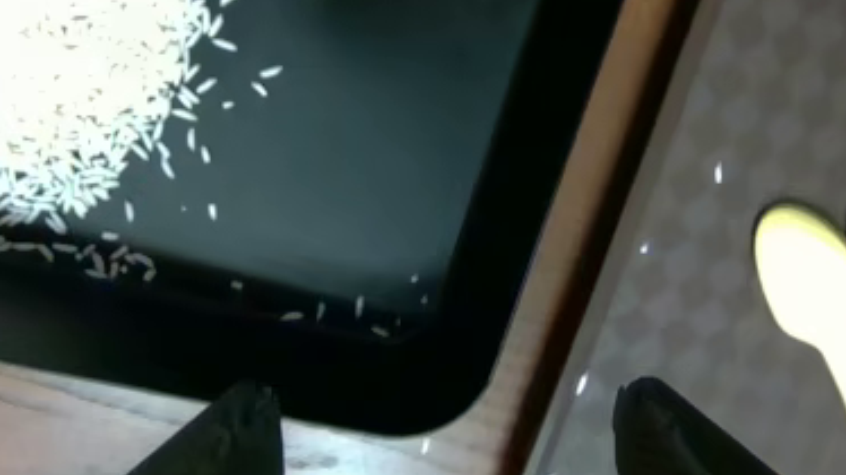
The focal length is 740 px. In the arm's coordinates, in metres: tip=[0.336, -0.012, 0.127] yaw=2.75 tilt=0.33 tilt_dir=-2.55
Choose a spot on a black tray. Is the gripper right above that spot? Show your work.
Black tray: pixel (378, 177)
Where the gripper would land: (357, 188)
Gap right in the image ~ 0.006 m
Gap up in the image ~ 0.004 m
Image right, in the arm's axes = (cos(yaw), sin(yaw)) = (cos(2.75), sin(2.75)) = (-0.924, 0.382)
Image up, in the arm's axes = (-sin(yaw), cos(yaw)) = (-0.382, -0.924)
Move = gap right * image right + gap up * image up = 0.006 * (-0.924, 0.382) + 0.004 * (-0.382, -0.924) = (-0.007, -0.001) m
Target = tip + move = (0.336, -0.012) + (-0.007, -0.001) = (0.329, -0.013) m
Distance to move = sqrt((-0.007)**2 + (-0.001)**2) = 0.007 m
Lined up (within 0.02 m)? 0.007 < 0.02, so yes
